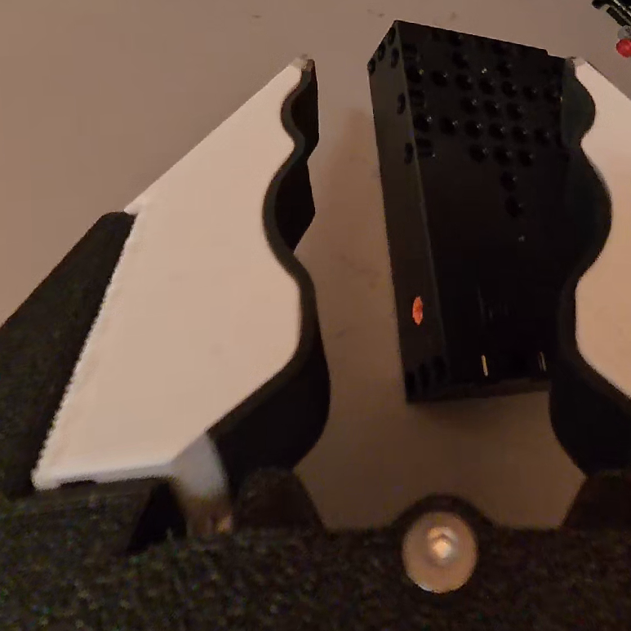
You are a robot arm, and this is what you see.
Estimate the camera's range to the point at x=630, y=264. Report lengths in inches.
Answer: 3.1 inches
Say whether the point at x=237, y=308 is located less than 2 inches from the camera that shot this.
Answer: no
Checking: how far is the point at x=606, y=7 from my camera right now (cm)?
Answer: 24.8 centimeters
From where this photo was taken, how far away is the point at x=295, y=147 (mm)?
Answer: 103 millimeters
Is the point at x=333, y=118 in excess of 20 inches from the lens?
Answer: no
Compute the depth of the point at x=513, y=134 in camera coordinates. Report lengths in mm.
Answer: 182 millimeters
